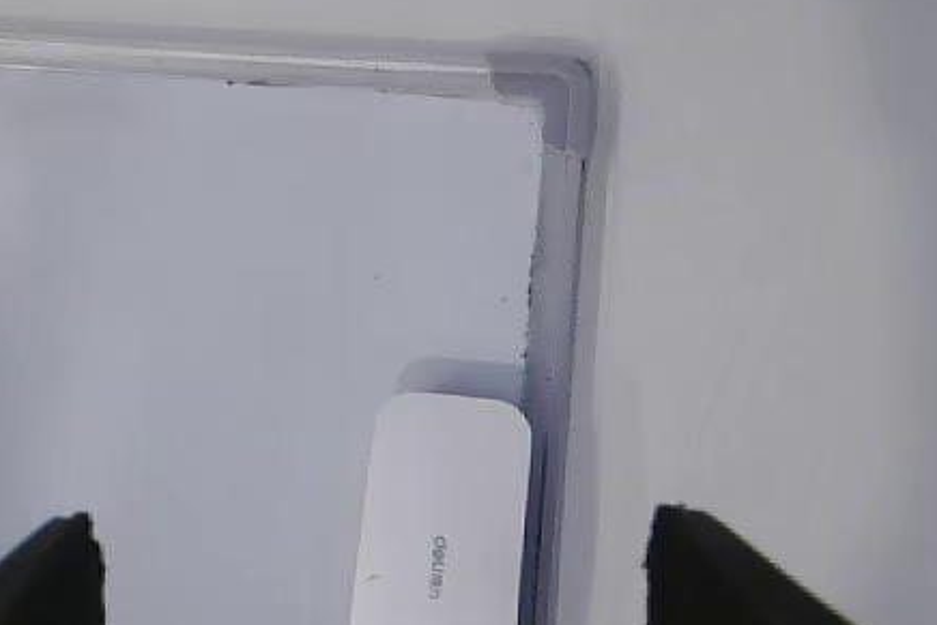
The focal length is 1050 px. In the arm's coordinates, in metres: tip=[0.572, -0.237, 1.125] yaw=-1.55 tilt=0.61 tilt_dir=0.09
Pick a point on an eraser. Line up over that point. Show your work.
Eraser: at (437, 574)
Where the gripper would land: (394, 562)
Gap right in the image ~ 0.015 m
Gap up in the image ~ -0.004 m
Image right, in the arm's axes = (cos(yaw), sin(yaw)) = (cos(-1.55), sin(-1.55)) = (0.021, -1.000)
Image up, in the arm's axes = (-sin(yaw), cos(yaw)) = (1.000, 0.021)
Move = gap right * image right + gap up * image up = 0.015 * (0.021, -1.000) + (-0.004) * (1.000, 0.021) = (-0.004, -0.015) m
Target = tip + move = (0.572, -0.237) + (-0.004, -0.015) = (0.568, -0.252) m
Length of the move = sqrt((-0.004)**2 + (-0.015)**2) = 0.016 m
Lined up already (within 0.02 m)? 0.016 < 0.02, so yes
